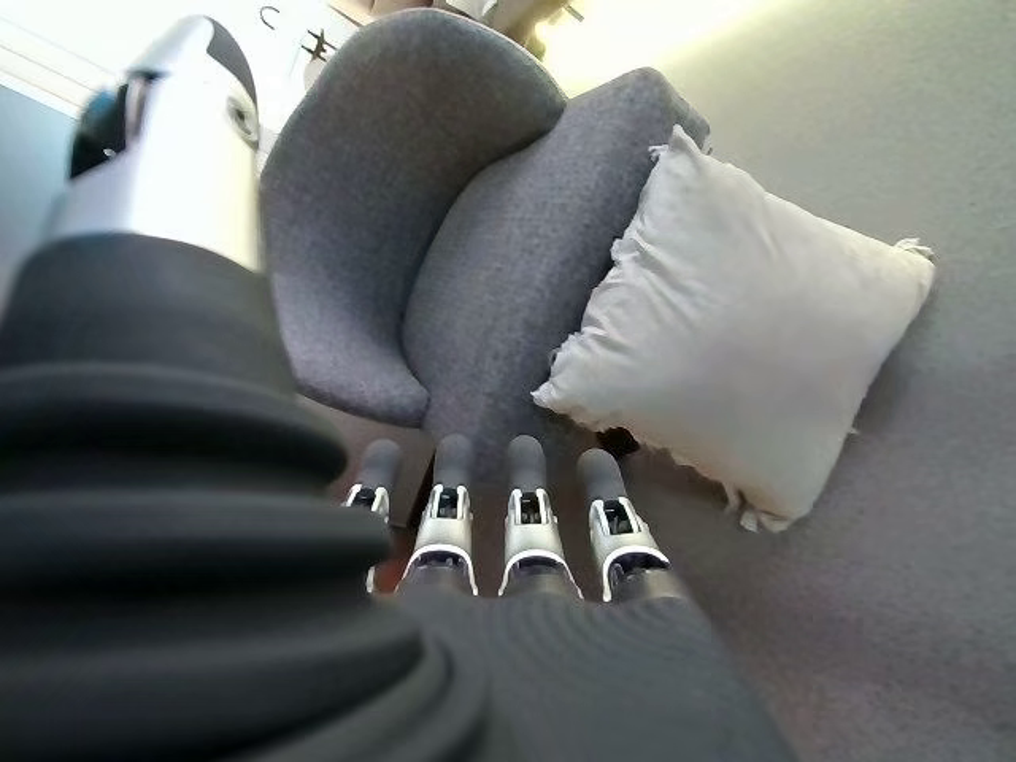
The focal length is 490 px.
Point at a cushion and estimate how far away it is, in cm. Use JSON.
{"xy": [742, 324], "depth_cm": 56.0}
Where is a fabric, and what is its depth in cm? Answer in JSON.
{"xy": [378, 199], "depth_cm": 110.1}
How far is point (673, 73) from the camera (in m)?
1.18
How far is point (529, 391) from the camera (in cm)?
65.3
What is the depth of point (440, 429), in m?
0.73
